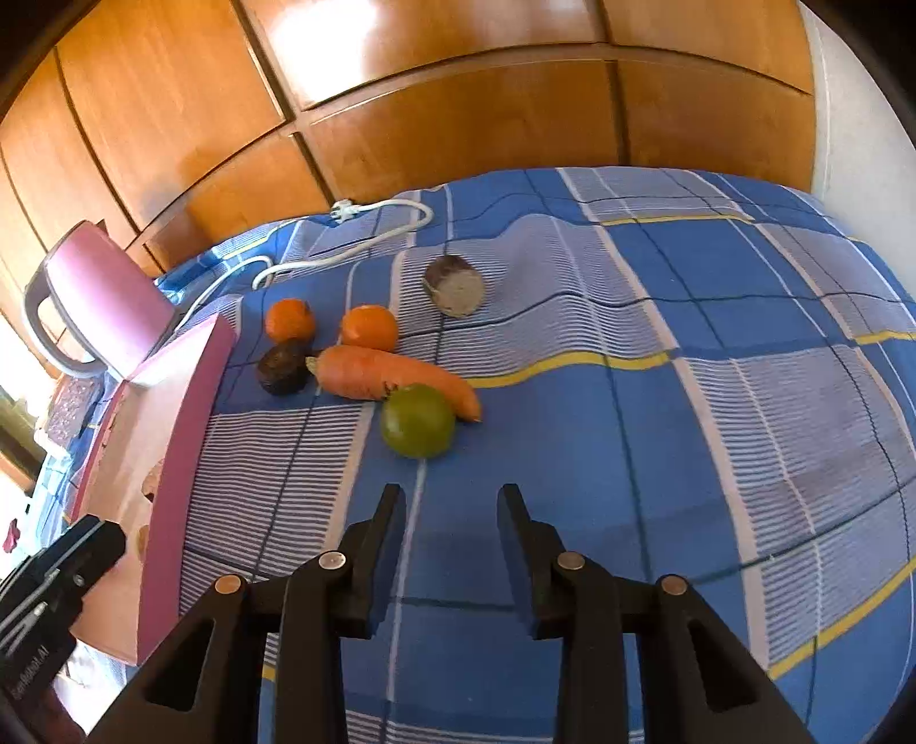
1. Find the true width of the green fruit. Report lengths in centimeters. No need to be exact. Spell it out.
Three centimetres.
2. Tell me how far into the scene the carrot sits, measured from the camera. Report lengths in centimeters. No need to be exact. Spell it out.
Eighteen centimetres.
